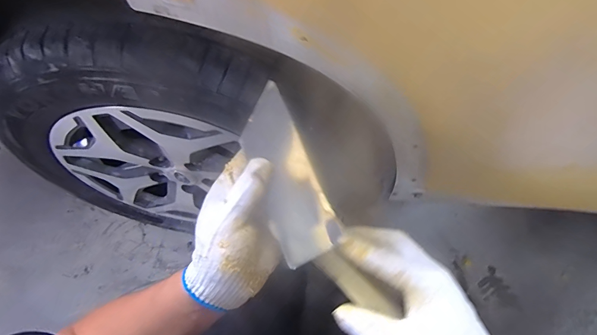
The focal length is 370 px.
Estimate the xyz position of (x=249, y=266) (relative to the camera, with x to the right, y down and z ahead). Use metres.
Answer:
(-0.044, 0.089, 0.327)

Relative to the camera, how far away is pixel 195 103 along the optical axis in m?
0.487

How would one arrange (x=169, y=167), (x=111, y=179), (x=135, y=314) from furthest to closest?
(x=111, y=179) → (x=169, y=167) → (x=135, y=314)

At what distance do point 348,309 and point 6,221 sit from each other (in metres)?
1.256

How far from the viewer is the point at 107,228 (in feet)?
3.489

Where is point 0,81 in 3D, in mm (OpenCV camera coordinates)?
(-423, -122, 519)

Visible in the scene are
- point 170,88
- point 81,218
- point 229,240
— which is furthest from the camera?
point 81,218

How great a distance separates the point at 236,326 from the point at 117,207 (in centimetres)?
46.4

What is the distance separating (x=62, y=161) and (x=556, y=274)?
118.9 centimetres

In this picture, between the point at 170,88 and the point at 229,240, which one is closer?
the point at 229,240

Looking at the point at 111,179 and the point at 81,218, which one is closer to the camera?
the point at 111,179

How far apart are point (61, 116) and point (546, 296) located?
115.2 cm

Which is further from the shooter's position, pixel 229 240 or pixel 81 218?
pixel 81 218

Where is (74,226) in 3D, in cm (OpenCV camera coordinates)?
(-65.9, 17.4, 107.3)

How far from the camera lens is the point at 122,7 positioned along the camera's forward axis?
0.449 m

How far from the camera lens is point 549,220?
36.50 inches

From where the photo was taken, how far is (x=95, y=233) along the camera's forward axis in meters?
1.053

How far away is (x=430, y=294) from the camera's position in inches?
11.44

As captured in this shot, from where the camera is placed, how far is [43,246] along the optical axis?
41.35 inches

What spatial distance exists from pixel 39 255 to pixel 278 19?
1080mm

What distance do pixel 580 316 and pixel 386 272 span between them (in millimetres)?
927

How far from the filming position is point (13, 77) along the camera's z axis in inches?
19.79

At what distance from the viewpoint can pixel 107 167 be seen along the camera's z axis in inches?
29.19
